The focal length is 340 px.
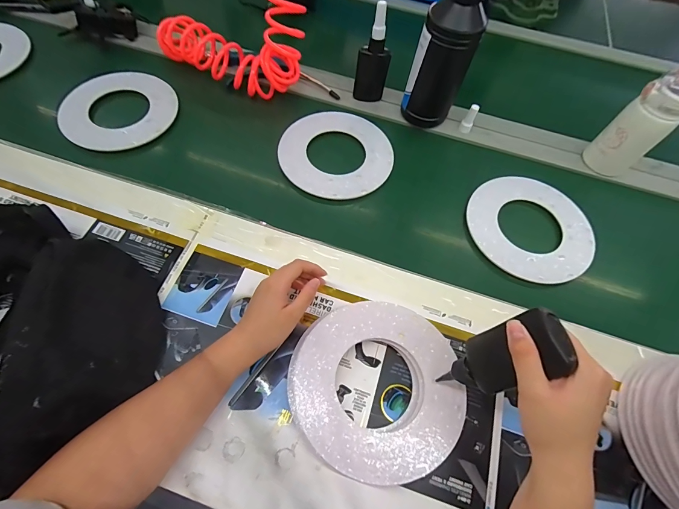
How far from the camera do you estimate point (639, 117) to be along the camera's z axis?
0.543 metres

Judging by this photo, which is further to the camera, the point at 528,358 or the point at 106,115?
the point at 106,115

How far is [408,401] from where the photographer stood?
403 millimetres

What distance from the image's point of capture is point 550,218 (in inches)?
21.99

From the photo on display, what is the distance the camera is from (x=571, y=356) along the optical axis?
278mm

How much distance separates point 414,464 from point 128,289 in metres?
0.394

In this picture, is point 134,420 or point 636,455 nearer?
point 134,420

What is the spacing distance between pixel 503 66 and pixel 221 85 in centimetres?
82.4

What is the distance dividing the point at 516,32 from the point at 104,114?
3.008 ft

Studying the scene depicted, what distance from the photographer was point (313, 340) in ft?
1.317

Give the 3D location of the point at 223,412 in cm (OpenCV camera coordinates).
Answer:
(-13.7, 18.6, 38.4)

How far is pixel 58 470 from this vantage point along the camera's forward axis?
0.292m

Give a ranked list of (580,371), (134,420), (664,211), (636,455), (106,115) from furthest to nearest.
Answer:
(664,211), (106,115), (636,455), (134,420), (580,371)

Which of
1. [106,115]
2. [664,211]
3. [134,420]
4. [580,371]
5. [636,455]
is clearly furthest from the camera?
[664,211]

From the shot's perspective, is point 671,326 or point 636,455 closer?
point 636,455

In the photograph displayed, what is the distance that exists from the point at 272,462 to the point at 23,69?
2.696 feet

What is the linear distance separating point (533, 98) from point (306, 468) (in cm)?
111.4

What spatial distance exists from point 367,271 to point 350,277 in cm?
3.0

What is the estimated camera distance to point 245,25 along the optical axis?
117.4cm

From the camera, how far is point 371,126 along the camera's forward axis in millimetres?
622

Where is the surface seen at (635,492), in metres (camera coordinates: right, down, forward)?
(0.328, 0.265, 0.381)

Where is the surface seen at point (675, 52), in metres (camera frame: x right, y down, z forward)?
(1.058, -0.638, 1.135)

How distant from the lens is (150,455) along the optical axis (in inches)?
12.87
